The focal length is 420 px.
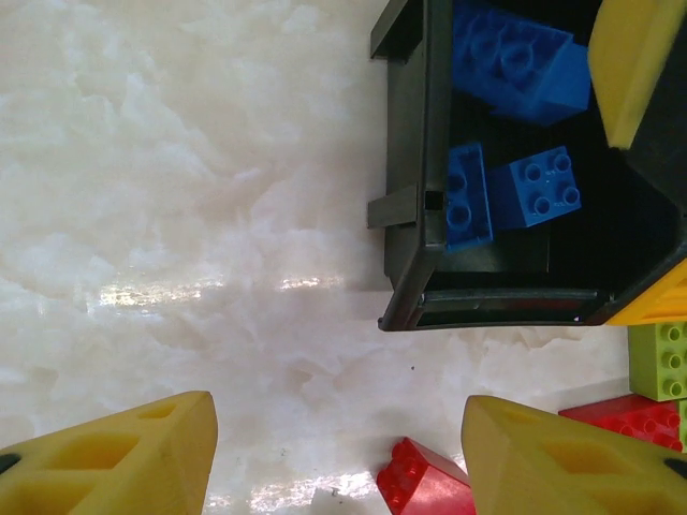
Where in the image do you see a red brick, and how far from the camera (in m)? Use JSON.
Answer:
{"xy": [628, 420], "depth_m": 0.239}

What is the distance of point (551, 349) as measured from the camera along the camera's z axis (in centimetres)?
25.0

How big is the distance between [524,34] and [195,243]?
0.19 meters

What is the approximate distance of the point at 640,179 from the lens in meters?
0.19

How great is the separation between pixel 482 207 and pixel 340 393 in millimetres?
121

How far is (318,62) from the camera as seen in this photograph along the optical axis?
0.722 feet

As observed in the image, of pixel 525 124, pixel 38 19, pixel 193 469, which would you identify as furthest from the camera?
pixel 525 124

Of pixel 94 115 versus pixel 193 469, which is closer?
pixel 193 469

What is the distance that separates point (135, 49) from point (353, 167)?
0.12m

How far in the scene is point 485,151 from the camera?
23.7 cm

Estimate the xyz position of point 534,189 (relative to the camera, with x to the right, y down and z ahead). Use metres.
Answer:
(0.095, -0.034, 0.202)

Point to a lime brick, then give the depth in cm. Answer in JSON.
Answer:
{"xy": [661, 361], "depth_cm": 24.3}

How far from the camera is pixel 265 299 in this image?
0.714 feet

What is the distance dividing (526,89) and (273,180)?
13.3 cm

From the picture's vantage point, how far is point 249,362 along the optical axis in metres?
0.22

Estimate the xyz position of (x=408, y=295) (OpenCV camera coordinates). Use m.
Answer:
(0.030, 0.014, 0.176)

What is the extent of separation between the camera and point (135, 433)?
7.1 centimetres

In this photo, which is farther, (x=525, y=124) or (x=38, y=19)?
(x=525, y=124)

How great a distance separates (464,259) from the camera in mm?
237
